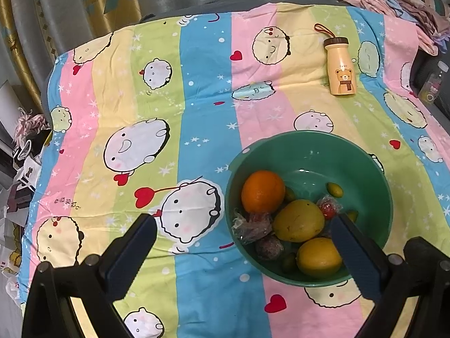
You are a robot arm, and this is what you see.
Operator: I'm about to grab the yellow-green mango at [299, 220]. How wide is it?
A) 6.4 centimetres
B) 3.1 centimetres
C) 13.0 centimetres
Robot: A
